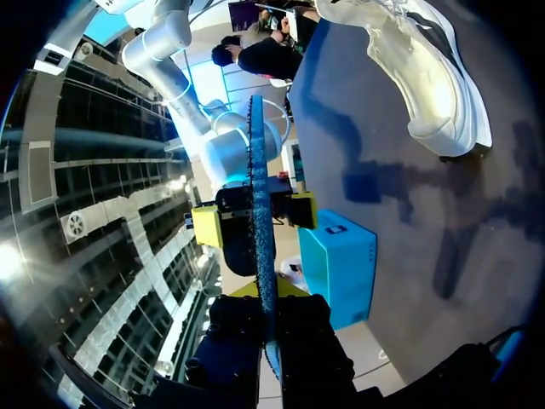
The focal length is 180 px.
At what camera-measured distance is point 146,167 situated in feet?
14.460

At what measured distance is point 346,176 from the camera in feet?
1.652

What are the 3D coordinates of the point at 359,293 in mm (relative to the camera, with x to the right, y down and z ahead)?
(244, 233, 412)

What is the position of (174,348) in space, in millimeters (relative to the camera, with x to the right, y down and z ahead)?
(-2866, 4129, 3540)

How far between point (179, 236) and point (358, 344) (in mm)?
5941

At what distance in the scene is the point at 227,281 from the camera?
2.484 meters

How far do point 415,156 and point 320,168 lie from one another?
504 mm

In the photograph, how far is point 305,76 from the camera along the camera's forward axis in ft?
1.895

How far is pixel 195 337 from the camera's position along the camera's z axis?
14.351 feet

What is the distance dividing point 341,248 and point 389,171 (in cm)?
19.9

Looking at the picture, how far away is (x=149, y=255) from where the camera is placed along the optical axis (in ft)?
12.988

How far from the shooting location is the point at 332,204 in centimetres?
65.9

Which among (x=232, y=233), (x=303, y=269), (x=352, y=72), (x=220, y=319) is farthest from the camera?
(x=303, y=269)

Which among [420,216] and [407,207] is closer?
[420,216]

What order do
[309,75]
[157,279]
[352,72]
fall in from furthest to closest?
[157,279] → [309,75] → [352,72]

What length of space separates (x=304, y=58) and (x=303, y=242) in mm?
776

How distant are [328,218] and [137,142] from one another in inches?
215.39

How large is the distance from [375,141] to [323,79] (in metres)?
0.304

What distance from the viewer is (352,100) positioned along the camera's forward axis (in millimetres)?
351

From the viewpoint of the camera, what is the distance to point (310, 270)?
78.2cm

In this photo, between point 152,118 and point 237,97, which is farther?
point 152,118

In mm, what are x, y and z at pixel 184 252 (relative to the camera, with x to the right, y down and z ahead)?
(-2983, 1517, 5579)

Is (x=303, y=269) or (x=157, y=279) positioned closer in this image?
(x=303, y=269)
